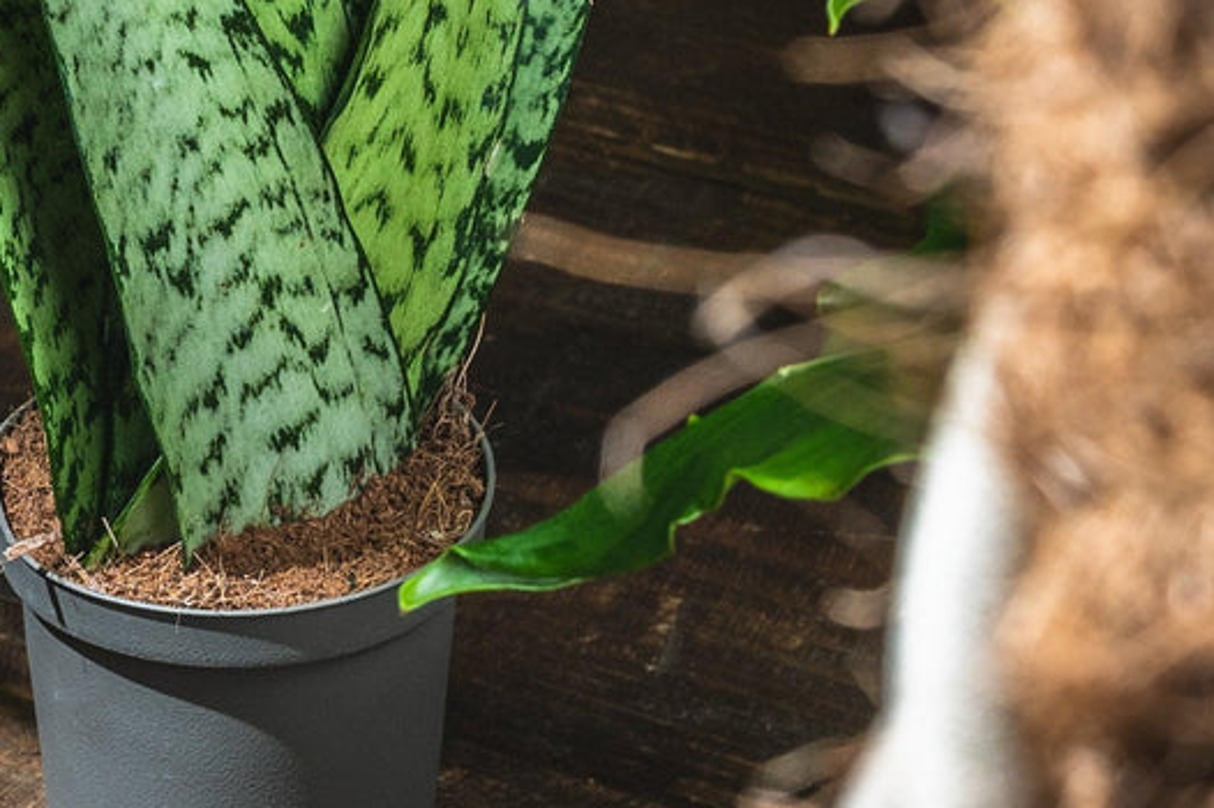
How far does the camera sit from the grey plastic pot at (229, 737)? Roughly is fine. around 34 inches
